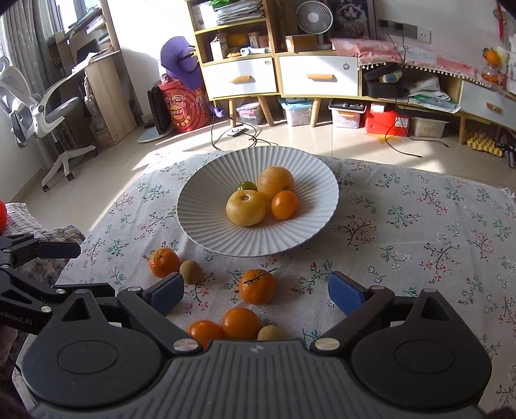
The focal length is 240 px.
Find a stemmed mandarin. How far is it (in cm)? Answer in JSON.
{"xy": [257, 286], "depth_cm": 22.0}
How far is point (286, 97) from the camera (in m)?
1.043
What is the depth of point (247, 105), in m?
1.174
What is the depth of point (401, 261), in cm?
23.4
